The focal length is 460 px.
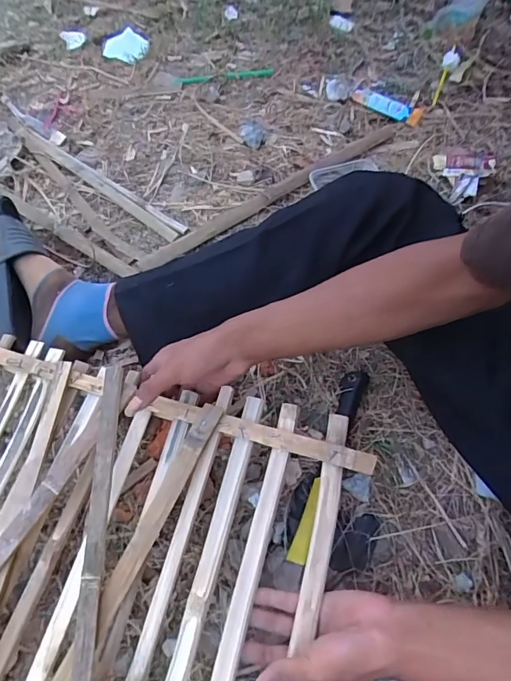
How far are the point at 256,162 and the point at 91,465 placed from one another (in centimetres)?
56.7

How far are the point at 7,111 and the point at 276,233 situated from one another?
776mm

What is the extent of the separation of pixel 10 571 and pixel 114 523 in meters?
0.11

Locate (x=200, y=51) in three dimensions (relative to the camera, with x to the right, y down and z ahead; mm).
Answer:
(-121, -636, 1003)

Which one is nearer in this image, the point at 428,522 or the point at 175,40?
the point at 428,522

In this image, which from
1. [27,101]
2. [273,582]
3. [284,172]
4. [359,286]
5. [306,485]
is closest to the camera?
[359,286]

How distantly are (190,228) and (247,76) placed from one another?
0.42 metres

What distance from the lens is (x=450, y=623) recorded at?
35.9cm

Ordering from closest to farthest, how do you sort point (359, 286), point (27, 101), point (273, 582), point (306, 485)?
point (359, 286) → point (273, 582) → point (306, 485) → point (27, 101)

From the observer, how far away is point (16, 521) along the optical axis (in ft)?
1.48

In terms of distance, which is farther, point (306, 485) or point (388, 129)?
point (388, 129)

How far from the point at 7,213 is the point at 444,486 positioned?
2.222ft

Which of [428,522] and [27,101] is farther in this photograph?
[27,101]

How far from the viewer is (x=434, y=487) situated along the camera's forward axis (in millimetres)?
518

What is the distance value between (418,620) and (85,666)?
279mm

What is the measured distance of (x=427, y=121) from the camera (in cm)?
83.1

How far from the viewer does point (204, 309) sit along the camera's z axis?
1.823 ft

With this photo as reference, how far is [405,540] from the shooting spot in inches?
19.69

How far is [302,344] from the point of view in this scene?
45.0 centimetres

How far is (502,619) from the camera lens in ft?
1.15

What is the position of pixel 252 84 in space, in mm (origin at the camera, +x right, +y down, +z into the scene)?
(-6, -517, 921)

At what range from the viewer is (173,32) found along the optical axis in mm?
1052

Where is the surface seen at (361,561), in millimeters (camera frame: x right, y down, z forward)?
(113, 237, 489)
